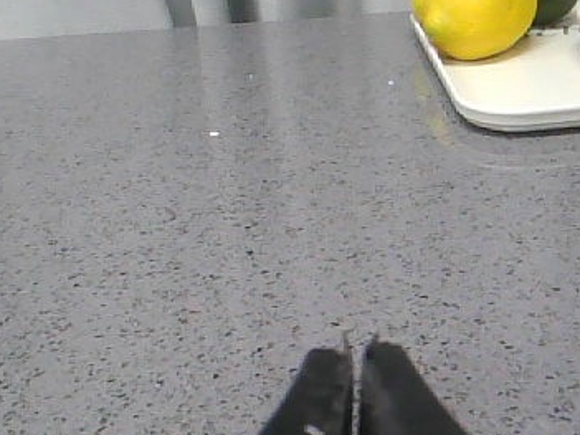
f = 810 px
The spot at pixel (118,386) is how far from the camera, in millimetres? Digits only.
255
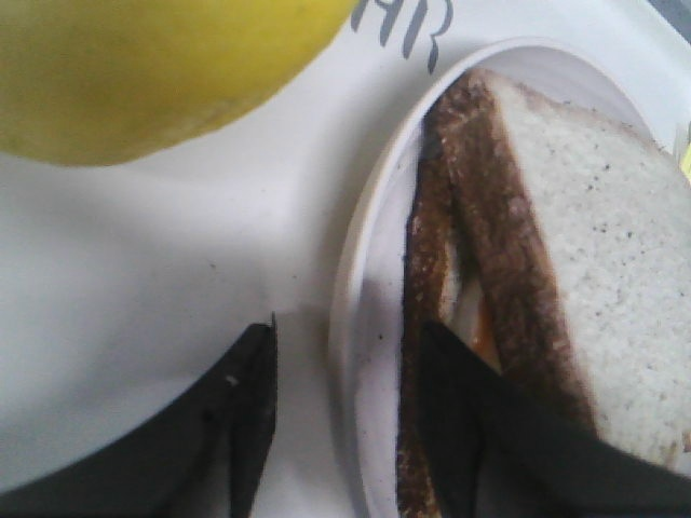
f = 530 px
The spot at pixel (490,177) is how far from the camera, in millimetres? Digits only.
138
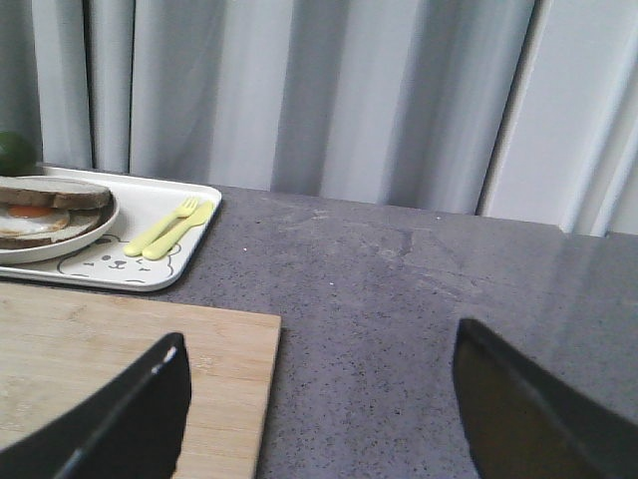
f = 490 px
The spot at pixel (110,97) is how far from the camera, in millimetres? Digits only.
716
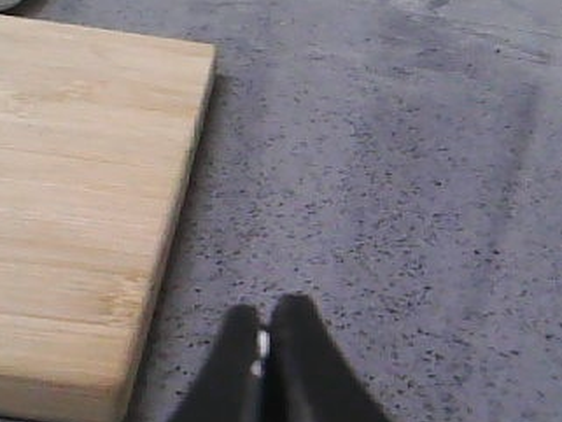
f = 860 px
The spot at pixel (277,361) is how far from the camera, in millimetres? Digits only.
98
